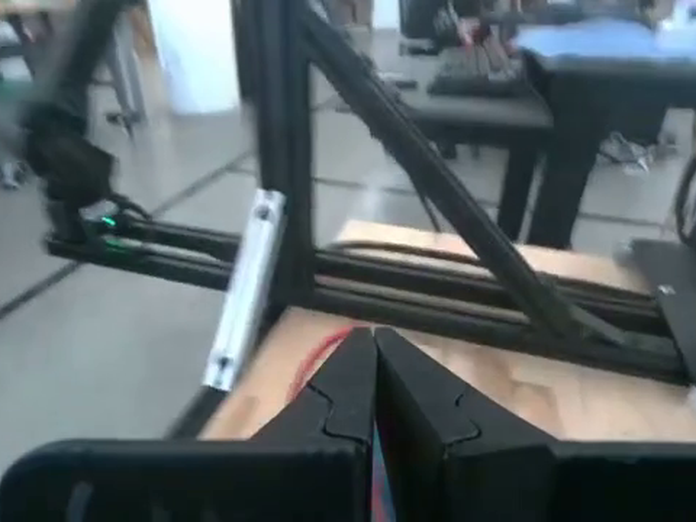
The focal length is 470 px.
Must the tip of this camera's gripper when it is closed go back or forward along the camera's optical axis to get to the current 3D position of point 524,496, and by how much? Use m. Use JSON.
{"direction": "back", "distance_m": 0.068}

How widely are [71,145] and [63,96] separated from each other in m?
0.043

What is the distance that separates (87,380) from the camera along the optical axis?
1.384 meters

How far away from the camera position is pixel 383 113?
12.18 inches

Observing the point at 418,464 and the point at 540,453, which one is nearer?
the point at 540,453

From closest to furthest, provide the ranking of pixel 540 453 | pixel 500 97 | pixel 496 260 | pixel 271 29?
pixel 540 453 < pixel 271 29 < pixel 496 260 < pixel 500 97

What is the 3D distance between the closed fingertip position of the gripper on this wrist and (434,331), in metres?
0.284

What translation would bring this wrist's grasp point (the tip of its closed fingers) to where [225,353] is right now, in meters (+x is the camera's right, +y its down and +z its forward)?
(-0.095, 0.047, 0.226)

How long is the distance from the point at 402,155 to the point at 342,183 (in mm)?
2510

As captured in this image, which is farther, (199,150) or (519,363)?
(199,150)

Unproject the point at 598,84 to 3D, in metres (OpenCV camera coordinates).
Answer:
(0.359, -0.253, 0.687)

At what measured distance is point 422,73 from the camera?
0.951 meters

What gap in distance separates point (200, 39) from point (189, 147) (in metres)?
0.938

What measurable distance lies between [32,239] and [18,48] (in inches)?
69.74

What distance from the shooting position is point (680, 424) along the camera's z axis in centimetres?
31.3

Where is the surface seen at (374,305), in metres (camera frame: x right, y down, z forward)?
(0.022, 0.037, 0.392)

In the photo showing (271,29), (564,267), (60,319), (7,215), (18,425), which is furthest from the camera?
(7,215)

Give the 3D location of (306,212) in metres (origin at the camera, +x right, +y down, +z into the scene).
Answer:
(-0.033, -0.038, 0.373)

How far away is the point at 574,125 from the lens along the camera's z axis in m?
0.730

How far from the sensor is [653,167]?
10.320 ft

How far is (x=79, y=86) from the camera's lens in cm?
41.5

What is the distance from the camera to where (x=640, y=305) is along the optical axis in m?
0.396

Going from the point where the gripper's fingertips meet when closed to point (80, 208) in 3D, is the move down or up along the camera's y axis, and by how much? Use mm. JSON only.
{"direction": "up", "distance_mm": 72}

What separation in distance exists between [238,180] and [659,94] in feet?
7.791

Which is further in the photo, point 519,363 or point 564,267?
point 564,267

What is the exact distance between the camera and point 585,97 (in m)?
0.704

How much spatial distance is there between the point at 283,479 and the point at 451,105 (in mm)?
835
